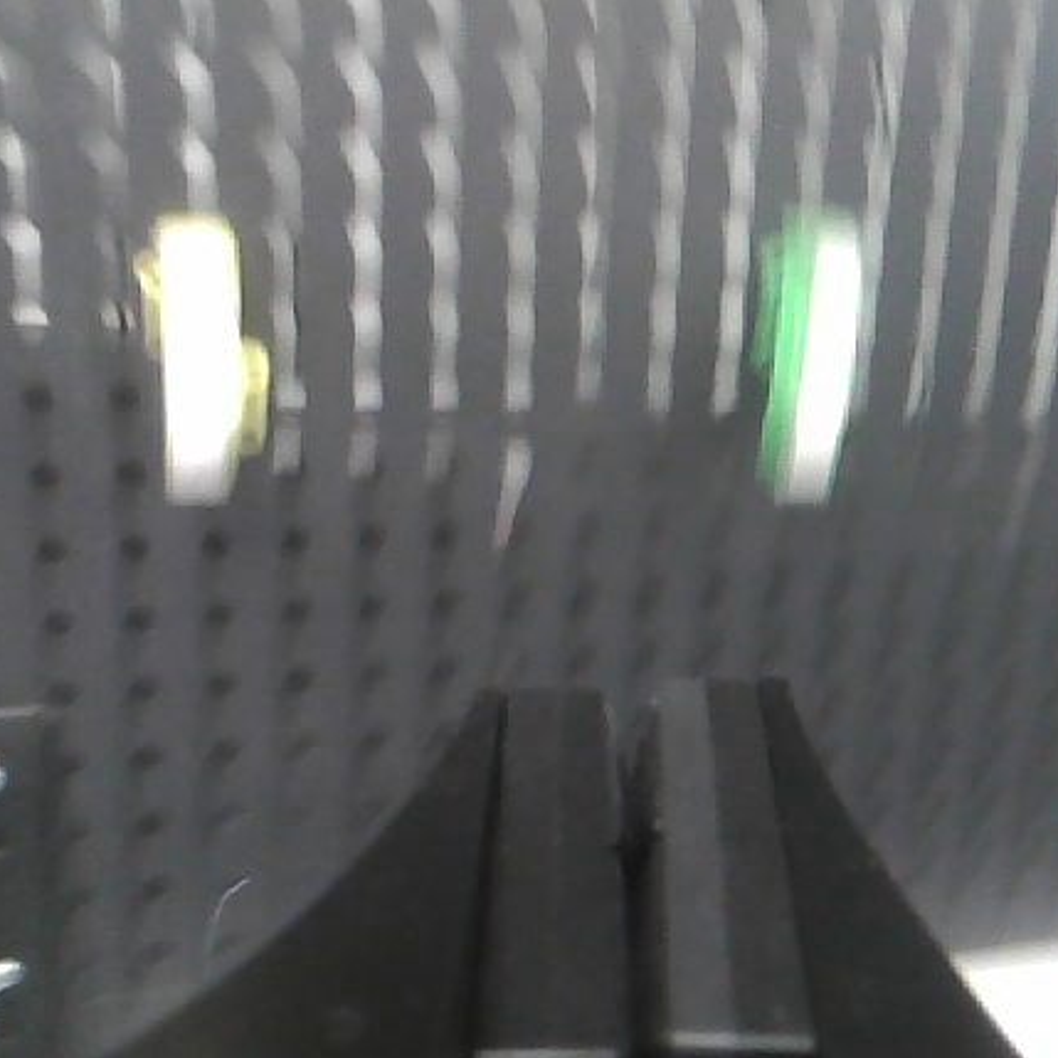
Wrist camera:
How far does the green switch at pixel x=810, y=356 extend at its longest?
~7.5 centimeters

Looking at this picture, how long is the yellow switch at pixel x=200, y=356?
~6.0 centimeters

